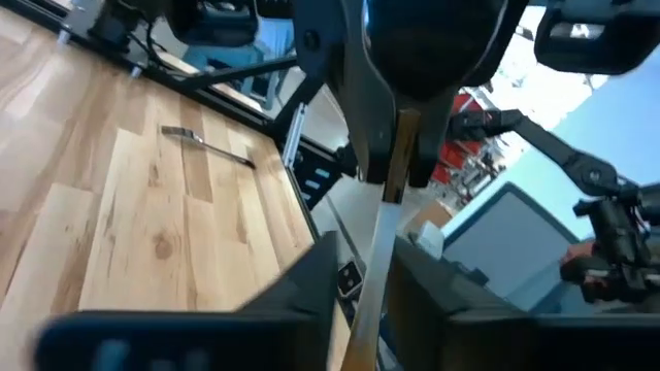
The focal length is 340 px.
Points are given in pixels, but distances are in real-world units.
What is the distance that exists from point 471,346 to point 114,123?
534mm

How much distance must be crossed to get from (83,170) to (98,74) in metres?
0.242

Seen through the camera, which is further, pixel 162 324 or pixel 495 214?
pixel 495 214

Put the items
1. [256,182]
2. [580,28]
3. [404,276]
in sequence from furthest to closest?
[256,182]
[580,28]
[404,276]

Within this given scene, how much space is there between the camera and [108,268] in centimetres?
30.3

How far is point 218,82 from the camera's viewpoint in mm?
671

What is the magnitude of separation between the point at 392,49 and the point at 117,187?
39.5cm

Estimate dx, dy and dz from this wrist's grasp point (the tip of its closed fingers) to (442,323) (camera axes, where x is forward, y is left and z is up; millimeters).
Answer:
(-49, -10, -5)

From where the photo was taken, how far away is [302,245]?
0.541 m

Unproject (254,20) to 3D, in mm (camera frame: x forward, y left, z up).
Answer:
(145, 34, 74)

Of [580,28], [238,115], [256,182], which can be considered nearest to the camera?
[580,28]

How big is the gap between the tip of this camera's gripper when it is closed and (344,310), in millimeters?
403

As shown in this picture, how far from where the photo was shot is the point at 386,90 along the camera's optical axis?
0.267 feet

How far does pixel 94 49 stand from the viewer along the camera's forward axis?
556mm

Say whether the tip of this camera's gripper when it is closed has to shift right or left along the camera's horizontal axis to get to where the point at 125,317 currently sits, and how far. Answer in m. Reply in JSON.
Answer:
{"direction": "left", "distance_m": 0.032}

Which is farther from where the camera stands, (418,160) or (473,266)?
(473,266)

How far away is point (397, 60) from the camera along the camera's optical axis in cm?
8.5

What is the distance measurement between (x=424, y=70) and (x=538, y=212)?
140.9cm

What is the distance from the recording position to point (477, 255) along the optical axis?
1.334 meters

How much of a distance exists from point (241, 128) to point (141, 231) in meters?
0.409

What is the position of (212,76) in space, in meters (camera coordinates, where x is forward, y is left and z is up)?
(0.662, 0.237, 0.222)

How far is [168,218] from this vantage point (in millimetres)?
396

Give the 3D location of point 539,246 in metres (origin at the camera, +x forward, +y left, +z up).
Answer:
(1.246, -0.781, -0.220)

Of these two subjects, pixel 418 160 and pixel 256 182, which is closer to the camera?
pixel 418 160

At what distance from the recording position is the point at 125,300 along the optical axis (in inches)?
11.44

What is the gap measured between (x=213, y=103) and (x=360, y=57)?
26.55 inches

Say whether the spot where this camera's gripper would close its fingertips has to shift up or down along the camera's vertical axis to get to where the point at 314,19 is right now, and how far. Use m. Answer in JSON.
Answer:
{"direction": "up", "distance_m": 0.076}
